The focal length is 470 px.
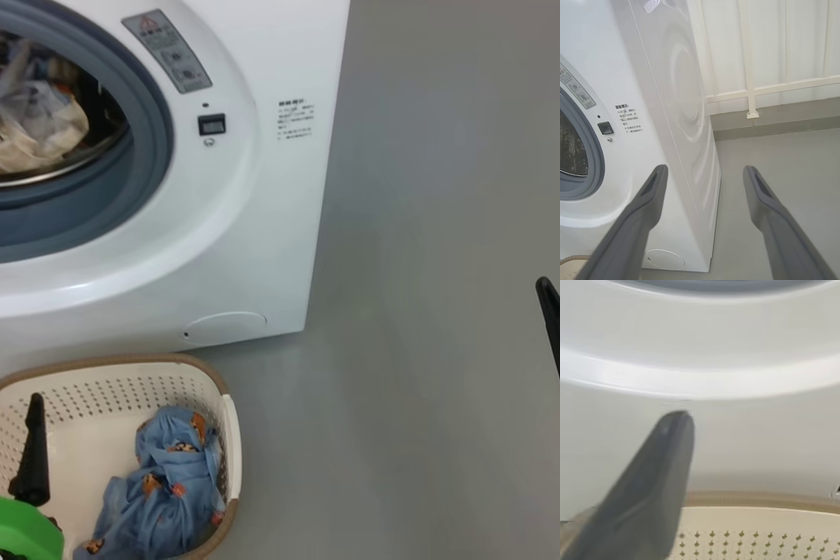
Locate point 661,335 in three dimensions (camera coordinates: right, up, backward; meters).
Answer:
(-0.024, 0.054, -0.310)

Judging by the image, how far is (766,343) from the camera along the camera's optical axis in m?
0.312

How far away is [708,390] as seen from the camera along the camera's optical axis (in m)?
0.338

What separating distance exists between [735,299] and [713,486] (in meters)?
0.202

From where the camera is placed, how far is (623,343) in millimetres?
318

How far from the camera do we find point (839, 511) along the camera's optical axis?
37.2 cm

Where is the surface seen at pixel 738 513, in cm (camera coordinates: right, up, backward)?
(3.3, -7.6, -39.1)

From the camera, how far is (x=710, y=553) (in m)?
0.423

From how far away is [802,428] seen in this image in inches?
14.06

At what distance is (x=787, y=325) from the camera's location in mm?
298

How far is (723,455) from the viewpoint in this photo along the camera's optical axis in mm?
393

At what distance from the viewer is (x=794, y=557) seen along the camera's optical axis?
41.1 cm

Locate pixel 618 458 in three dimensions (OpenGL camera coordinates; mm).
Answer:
(-62, -30, -402)
